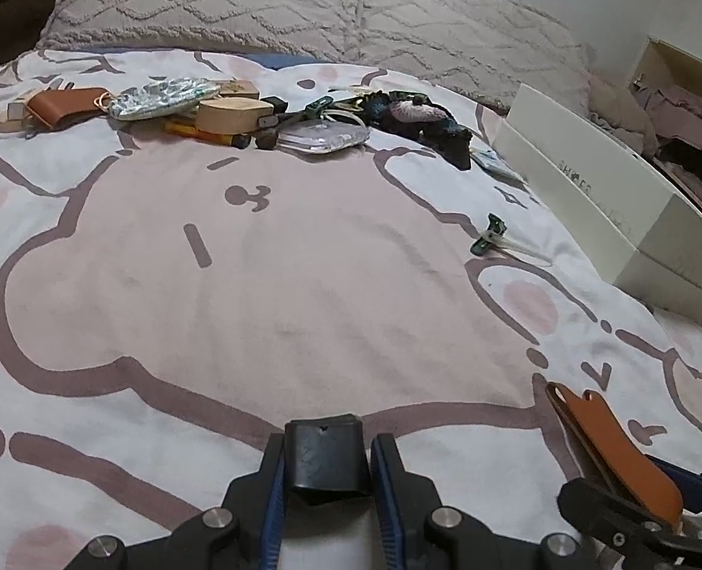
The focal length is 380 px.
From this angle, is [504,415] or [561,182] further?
[561,182]

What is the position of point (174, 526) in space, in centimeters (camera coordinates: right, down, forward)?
(-5.1, 6.8, 8.4)

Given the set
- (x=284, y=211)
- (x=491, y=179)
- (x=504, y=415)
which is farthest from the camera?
(x=491, y=179)

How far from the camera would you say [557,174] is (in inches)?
15.07

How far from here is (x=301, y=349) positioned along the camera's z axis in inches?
5.80

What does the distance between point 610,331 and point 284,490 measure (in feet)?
0.83

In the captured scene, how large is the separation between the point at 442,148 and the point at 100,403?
1.233 feet

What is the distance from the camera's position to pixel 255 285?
0.17 metres

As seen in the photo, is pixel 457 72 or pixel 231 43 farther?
pixel 457 72

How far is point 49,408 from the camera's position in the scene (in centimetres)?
9.7

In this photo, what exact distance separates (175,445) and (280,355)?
2.10 inches

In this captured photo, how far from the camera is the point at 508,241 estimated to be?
27.8 cm

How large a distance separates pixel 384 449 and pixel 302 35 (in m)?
0.77

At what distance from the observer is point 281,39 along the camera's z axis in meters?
0.62

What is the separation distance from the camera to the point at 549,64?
2.561 feet

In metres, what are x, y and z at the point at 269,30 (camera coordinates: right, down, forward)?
(-0.143, -0.502, 0.609)

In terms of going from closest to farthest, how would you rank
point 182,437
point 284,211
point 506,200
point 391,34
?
point 182,437 → point 284,211 → point 506,200 → point 391,34

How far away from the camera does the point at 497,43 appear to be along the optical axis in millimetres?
746

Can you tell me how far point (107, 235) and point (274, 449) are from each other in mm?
145

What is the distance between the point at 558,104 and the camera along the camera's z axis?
15.04 inches

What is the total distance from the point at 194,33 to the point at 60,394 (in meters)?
0.72

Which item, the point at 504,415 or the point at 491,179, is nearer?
the point at 504,415

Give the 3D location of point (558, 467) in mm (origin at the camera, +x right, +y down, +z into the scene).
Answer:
(93, 75, 134)
